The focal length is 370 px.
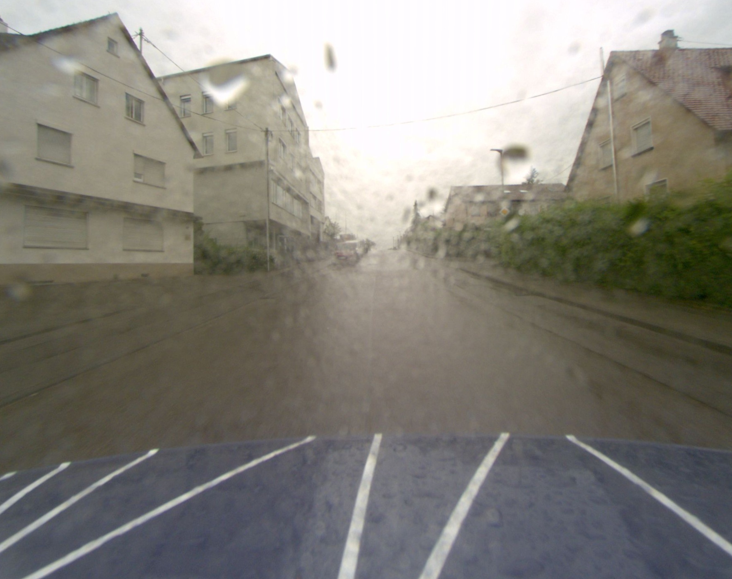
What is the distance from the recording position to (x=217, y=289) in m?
14.0

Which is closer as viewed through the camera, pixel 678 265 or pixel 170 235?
pixel 678 265

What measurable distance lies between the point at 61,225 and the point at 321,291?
10.3 m

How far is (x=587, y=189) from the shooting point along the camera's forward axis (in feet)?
59.9

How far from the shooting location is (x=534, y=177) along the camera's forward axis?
232 feet

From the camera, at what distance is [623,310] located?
958cm

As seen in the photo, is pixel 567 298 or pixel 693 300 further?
pixel 567 298

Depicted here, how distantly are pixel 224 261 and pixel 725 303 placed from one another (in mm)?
21158

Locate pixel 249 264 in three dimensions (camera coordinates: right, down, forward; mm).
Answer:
(-6638, -1468, 21593)

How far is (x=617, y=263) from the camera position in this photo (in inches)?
367

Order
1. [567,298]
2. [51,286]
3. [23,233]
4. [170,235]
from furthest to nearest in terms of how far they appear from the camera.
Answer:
[170,235] → [51,286] → [23,233] → [567,298]

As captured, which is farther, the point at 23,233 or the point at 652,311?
the point at 23,233

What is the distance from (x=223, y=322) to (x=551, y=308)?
310 inches

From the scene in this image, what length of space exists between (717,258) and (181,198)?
21.4m

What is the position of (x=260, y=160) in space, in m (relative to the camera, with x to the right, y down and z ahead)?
(-7.34, -8.94, 25.45)

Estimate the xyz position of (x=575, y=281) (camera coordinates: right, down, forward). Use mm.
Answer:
(6670, -290, 11728)

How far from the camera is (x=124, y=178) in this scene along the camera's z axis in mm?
16754

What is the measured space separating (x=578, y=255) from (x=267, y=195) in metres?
16.9

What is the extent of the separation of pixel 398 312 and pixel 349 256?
62.6ft

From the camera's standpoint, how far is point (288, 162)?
32052 millimetres

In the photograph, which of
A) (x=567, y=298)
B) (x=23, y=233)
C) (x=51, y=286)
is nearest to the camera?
(x=567, y=298)

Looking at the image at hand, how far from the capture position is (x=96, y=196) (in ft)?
51.2

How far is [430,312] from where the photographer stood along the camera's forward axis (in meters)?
8.93
